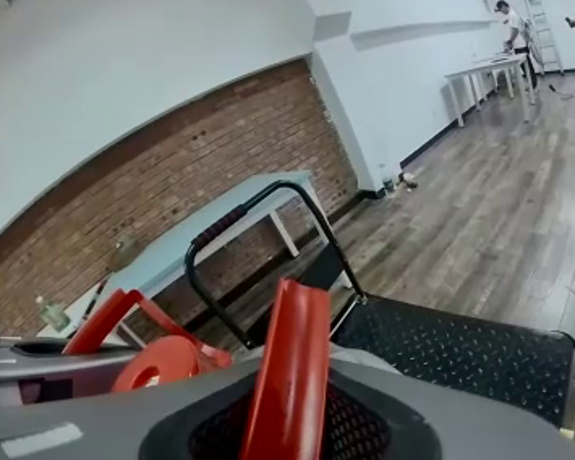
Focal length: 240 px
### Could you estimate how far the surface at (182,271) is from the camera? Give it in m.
0.930

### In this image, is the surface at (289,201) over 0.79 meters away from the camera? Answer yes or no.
yes

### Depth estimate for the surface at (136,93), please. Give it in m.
1.235

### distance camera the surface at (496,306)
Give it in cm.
80.4

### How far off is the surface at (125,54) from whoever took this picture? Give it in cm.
115.0

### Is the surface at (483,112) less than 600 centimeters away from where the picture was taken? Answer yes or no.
yes

